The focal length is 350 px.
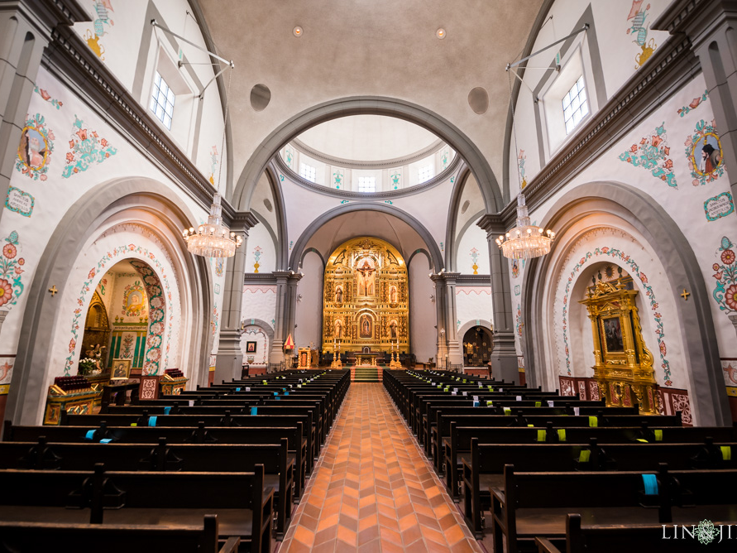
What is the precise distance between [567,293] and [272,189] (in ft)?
47.6

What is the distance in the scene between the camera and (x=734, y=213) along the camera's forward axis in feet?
13.2

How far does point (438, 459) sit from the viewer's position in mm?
4204

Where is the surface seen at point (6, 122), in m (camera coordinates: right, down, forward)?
(-3.72, -1.58, 3.63)

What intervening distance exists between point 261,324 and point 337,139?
11449 mm

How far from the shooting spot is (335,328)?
24009 mm

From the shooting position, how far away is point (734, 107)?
3.73 meters

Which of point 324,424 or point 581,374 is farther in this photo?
point 581,374

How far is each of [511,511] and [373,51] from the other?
1109 centimetres

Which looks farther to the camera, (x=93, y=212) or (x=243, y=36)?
(x=243, y=36)

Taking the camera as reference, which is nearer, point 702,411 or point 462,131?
point 702,411

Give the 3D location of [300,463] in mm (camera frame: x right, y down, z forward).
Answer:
(-687, 1892, 3569)

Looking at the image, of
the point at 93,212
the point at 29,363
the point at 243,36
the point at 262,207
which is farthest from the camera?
the point at 262,207

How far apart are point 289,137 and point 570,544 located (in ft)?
37.2

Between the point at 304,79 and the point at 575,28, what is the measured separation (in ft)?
22.6

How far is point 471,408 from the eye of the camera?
4448 mm

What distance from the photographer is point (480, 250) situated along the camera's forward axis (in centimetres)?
1951

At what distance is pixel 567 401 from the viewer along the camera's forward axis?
5.46m

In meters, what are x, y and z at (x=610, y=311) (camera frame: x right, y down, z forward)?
(4.72, 0.69, 6.85)

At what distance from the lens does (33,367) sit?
430 cm

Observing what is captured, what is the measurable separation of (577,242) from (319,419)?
6.43m

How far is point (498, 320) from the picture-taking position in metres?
10.1

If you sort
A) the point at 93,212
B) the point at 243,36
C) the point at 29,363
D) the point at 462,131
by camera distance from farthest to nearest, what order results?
1. the point at 462,131
2. the point at 243,36
3. the point at 93,212
4. the point at 29,363
